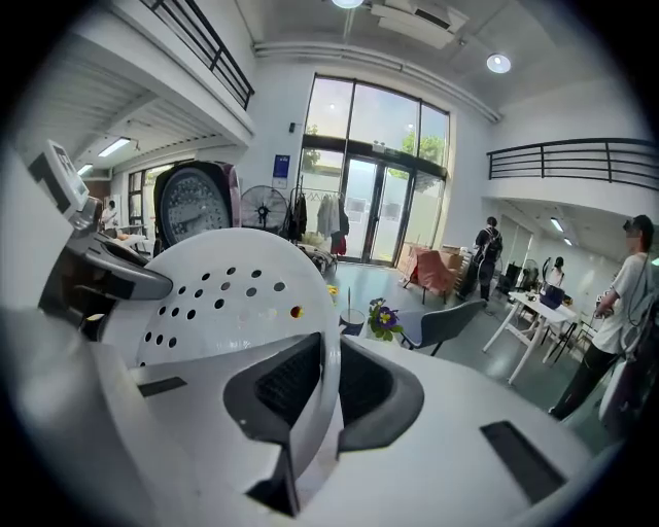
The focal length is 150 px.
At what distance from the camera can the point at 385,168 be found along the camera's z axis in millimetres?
3009

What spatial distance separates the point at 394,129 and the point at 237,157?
3.425m

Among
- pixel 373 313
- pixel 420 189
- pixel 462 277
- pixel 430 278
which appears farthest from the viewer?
pixel 420 189

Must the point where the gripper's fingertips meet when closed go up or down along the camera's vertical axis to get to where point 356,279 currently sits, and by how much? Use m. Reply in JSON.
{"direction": "down", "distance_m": 0.281}

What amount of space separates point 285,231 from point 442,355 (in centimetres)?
303.8

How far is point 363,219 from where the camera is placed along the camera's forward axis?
334.2 cm

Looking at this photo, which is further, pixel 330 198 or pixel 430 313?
pixel 330 198

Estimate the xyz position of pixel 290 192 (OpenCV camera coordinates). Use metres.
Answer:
(-0.747, -1.319, 2.836)

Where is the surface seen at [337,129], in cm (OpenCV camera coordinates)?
(16.1, -275.3, 268.2)

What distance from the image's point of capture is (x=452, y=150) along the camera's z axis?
2684 millimetres

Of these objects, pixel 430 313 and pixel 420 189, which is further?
pixel 420 189

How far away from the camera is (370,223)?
3.360m

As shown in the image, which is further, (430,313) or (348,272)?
(348,272)

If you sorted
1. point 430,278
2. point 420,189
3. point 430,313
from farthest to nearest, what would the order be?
point 420,189, point 430,278, point 430,313

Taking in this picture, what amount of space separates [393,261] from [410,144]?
2804 millimetres

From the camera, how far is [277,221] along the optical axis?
9.826 feet

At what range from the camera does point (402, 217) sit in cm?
335.8

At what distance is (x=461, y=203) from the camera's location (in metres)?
2.984

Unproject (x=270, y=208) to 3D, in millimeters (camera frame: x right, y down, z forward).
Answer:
(-976, -869, 2412)

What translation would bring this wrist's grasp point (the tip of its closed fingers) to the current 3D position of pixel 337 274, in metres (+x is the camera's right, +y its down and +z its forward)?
(0.151, 0.195, 2.789)

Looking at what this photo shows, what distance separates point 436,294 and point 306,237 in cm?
279.1

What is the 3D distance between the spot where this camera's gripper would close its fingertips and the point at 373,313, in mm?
369

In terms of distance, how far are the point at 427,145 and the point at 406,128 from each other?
0.672 metres

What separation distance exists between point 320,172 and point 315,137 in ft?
2.498

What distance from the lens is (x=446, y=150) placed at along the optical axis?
2836mm

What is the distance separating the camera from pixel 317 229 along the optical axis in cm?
307.1

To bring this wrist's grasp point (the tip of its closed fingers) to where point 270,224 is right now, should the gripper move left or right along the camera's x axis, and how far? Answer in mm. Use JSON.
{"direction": "left", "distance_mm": 1115}
